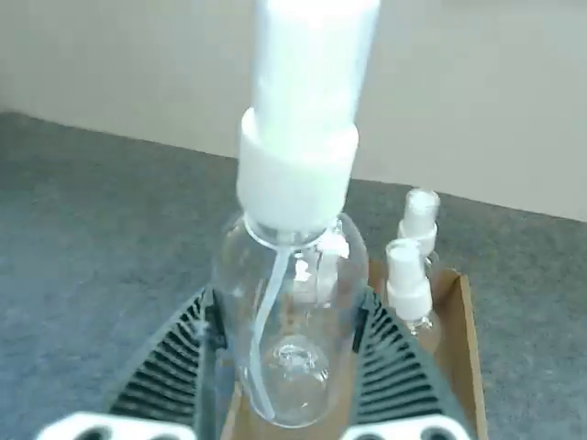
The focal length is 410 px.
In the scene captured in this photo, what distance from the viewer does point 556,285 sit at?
14.20 inches

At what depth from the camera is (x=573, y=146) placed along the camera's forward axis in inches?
14.47

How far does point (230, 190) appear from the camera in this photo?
0.476 metres

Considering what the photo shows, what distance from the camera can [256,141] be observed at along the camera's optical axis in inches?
2.89

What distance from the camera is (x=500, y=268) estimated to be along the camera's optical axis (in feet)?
1.236

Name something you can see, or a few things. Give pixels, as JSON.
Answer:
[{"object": "clear bottle", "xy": [293, 276]}]

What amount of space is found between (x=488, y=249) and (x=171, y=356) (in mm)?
363

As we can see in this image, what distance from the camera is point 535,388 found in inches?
11.73

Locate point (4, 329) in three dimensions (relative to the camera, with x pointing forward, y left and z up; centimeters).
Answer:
(35.5, 25.8, -9.4)

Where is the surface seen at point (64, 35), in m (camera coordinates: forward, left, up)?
(0.495, 0.286, 0.222)

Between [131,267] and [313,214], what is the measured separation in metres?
0.362

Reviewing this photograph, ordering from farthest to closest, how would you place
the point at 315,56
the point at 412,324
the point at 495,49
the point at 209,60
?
the point at 209,60, the point at 495,49, the point at 412,324, the point at 315,56

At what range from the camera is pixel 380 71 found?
0.386 m

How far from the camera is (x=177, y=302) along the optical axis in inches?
14.40

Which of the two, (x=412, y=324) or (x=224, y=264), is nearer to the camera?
(x=224, y=264)

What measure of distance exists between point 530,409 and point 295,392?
241 mm

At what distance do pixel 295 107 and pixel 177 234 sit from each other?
0.386 m

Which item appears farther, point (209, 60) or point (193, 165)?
point (193, 165)
